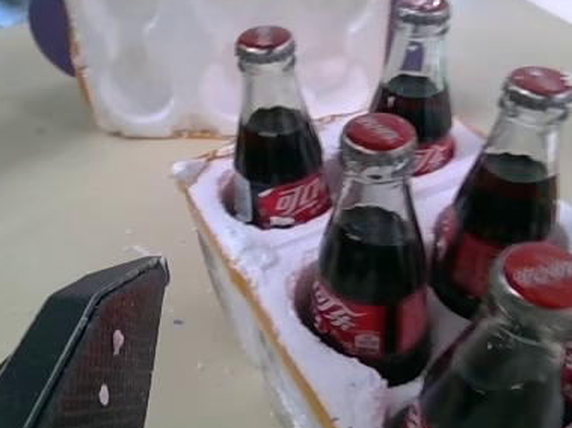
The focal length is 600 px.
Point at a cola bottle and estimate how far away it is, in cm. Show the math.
Position in the image: (279, 186)
Edges: (249, 29), (283, 227)
Apparent size = √((283 - 249)² + (227 - 29)²) = 201 px
Real size ≈ 9.7 cm
Distance = focal length × real size / apparent size = 600 × 9.7 / 201 = 29.0 cm
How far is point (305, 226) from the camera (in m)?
0.301
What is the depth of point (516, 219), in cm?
25.8
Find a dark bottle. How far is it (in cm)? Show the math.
Position in the image: (503, 207)
Edges: (469, 173), (554, 215)
Apparent size = √((554 - 469)² + (215 - 173)²) = 95 px
Real size ≈ 4.2 cm
Distance = focal length × real size / apparent size = 600 × 4.2 / 95 = 26.5 cm
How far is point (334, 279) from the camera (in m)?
0.241
